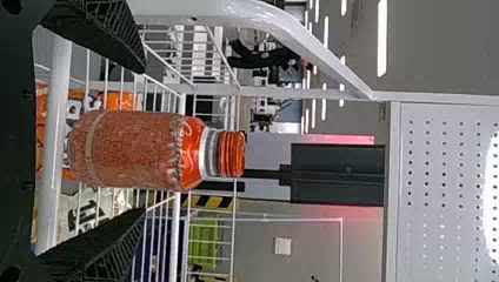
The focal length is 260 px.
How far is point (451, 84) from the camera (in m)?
2.41
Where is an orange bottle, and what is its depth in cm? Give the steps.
Pixel: (138, 149)
Edges: (69, 146), (244, 156)
Size in pixels = √((244 − 69)² + (156 − 146)²) = 175 px
Actual size ≈ 13.0 cm
Distance = focal length × actual size / size in pixels = 260 × 13.0 / 175 = 19.3 cm
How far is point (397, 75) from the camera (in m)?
3.46
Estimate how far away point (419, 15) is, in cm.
302.4
